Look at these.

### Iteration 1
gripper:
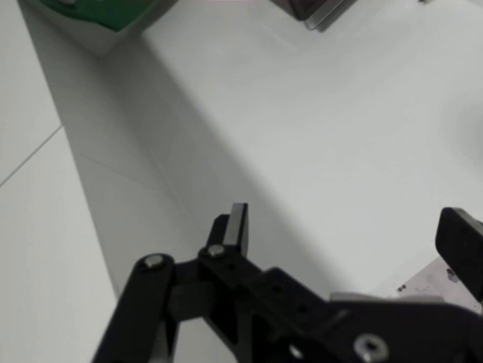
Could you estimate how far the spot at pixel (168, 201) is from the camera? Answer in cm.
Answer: It's about 75.8 cm away.

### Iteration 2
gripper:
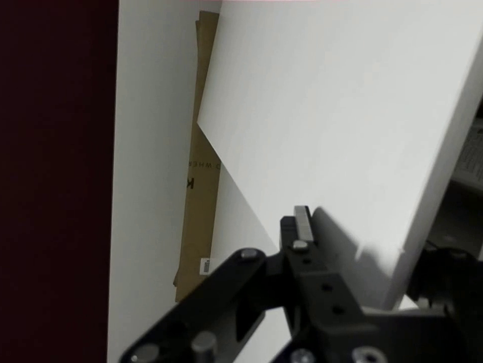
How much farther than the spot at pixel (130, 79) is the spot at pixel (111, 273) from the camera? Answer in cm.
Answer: The gap is 20.5 cm.
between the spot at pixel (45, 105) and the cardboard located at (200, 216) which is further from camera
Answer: Looks like the spot at pixel (45, 105).
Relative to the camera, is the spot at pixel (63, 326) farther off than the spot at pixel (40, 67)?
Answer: yes
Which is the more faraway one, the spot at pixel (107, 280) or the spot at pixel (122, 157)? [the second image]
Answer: The spot at pixel (107, 280), it's more distant.
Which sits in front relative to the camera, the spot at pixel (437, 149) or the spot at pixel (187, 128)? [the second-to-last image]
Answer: The closer one is the spot at pixel (437, 149).
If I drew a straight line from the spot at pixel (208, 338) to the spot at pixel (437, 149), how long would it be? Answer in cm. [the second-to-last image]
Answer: Close to 48.7 cm.
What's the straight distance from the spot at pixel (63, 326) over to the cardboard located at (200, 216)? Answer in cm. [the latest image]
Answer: I get 100.9 cm.
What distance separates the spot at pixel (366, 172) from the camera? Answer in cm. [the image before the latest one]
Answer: That's 63.7 cm.
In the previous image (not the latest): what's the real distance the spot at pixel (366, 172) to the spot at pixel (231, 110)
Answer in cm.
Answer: About 39.0 cm apart.
